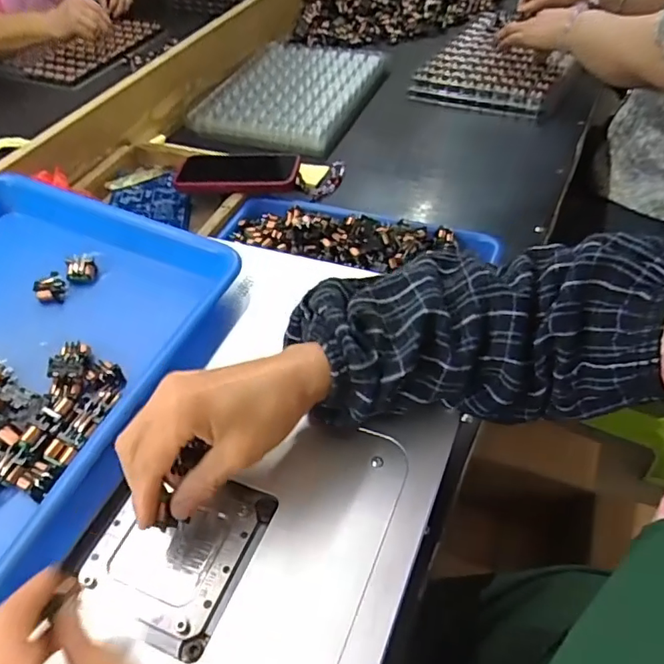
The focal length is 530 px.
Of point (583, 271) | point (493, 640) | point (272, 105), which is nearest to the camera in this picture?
point (583, 271)

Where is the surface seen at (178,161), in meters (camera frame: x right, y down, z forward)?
(-0.234, -0.253, 0.817)

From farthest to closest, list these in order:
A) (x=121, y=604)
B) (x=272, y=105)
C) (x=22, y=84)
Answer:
(x=22, y=84) > (x=272, y=105) > (x=121, y=604)

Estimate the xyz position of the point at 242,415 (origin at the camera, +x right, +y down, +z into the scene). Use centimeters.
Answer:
(-4.5, 4.2, 26.3)

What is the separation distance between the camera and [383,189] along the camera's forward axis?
78.0cm

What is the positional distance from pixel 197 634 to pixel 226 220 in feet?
1.76

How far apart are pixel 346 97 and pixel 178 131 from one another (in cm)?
29.0

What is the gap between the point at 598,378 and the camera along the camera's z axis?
12.14 inches

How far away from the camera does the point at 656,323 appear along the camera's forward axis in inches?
11.20

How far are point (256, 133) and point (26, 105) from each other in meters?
0.55

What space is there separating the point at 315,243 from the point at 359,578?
37.8 centimetres

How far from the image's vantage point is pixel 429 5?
1.24 metres

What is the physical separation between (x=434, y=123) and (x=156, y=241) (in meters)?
0.64

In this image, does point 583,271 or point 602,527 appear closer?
point 583,271

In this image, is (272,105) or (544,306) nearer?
(544,306)

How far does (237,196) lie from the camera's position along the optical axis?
72.3cm

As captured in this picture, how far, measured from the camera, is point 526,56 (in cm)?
99.1

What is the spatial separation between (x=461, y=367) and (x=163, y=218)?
0.55 m

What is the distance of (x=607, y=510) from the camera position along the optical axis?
0.95 meters

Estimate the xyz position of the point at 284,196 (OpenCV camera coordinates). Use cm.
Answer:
(-6.5, -17.7, 72.6)

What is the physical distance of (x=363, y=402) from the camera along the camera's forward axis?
0.954 ft

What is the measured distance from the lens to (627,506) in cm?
94.4

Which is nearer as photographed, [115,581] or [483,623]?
[115,581]
